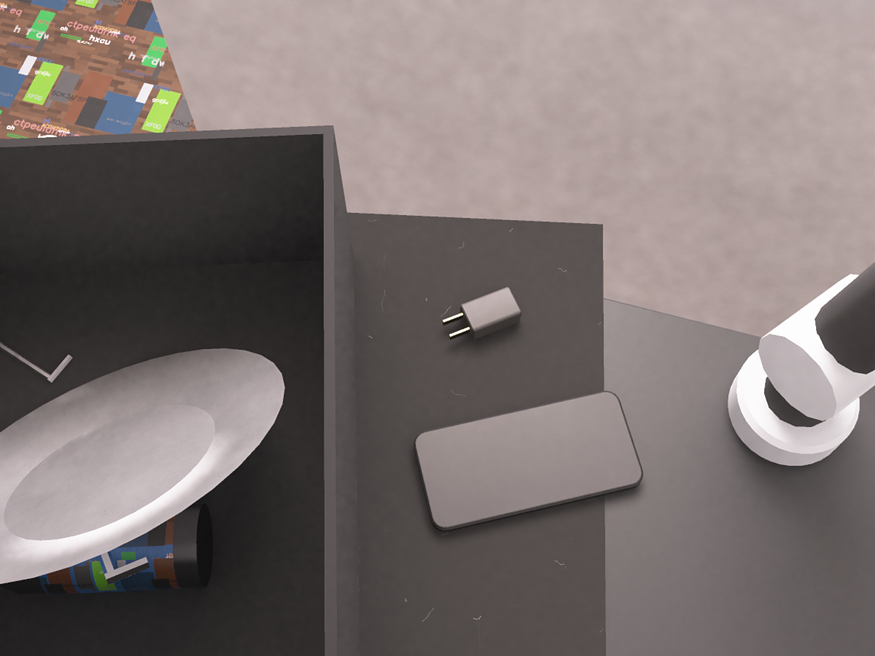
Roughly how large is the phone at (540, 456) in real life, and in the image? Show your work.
True size ≈ 15.2 cm
Edge pixels: (422, 484), (630, 436)
Apparent size = √((630 − 422)² + (484 − 436)²) = 213 px
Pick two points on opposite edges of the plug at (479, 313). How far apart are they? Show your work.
True size ≈ 2.7 cm
Edge pixels: (474, 300), (487, 333)
Apparent size = √((487 − 474)² + (333 − 300)²) = 35 px
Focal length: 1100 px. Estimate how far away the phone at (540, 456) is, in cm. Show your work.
Distance from the camera = focal length × true size / apparent size = 1100 × 15.2 / 213 = 78.5 cm
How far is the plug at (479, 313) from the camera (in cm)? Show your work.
Distance from the camera = focal length × true size / apparent size = 1100 × 2.7 / 35 = 84.9 cm
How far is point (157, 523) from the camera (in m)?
0.601
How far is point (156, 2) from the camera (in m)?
1.163
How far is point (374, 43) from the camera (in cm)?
112.1
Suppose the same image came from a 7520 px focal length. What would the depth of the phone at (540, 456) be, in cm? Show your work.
Distance from the camera = focal length × true size / apparent size = 7520 × 15.2 / 213 = 536.6 cm
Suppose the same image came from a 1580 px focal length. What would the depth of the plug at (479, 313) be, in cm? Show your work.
Distance from the camera = focal length × true size / apparent size = 1580 × 2.7 / 35 = 121.9 cm
